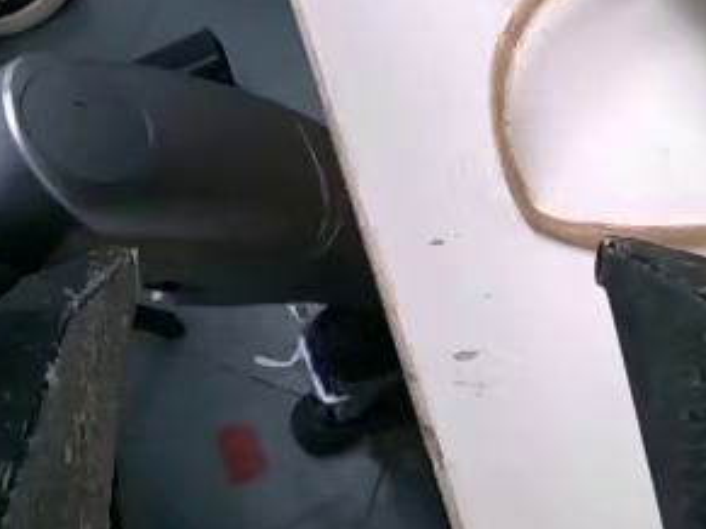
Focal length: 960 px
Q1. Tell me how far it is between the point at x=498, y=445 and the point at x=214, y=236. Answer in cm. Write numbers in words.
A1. twenty-four centimetres

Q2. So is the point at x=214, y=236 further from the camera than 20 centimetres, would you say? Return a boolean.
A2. true

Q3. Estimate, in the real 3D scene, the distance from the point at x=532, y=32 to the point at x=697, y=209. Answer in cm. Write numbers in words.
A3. five centimetres

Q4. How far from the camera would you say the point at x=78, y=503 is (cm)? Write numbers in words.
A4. eight centimetres

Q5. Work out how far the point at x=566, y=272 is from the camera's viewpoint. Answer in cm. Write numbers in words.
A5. nineteen centimetres

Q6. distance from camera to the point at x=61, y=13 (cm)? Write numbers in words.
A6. one hundred twenty-six centimetres

